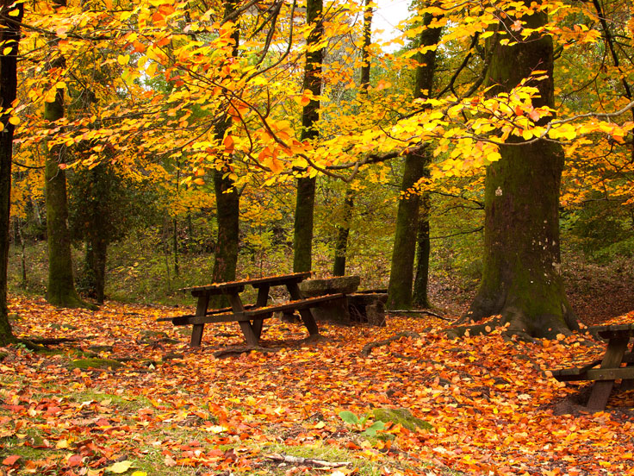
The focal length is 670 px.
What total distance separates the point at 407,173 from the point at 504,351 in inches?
274

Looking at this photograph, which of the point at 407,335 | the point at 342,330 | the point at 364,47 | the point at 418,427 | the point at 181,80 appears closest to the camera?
the point at 181,80

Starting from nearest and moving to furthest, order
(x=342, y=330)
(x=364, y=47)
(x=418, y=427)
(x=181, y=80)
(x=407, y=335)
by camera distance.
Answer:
(x=181, y=80) → (x=418, y=427) → (x=364, y=47) → (x=407, y=335) → (x=342, y=330)

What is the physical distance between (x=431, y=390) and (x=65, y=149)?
1048 centimetres

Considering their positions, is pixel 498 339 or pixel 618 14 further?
pixel 618 14

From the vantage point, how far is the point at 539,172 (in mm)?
7972

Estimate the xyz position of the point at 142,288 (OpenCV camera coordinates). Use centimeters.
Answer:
(-501, 151, 2066)

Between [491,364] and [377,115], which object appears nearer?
[491,364]

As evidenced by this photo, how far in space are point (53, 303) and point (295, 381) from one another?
855cm

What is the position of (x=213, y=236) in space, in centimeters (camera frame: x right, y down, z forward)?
(-335, -2, 2312)

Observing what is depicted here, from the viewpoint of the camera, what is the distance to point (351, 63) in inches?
392

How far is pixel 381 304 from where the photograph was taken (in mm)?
11159

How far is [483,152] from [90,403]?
11.3 ft

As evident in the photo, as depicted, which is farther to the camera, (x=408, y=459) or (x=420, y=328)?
(x=420, y=328)

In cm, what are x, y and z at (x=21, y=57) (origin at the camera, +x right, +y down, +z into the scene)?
(-251, -155, 628)

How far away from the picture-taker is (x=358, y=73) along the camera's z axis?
2002 cm

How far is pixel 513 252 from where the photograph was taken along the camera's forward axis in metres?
8.01

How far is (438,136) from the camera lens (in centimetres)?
432

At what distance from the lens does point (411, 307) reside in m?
14.3

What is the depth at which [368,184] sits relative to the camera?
1674 cm

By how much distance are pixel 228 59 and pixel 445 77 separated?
1321cm

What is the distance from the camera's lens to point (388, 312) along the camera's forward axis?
13062 mm

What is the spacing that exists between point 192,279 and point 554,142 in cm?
1387
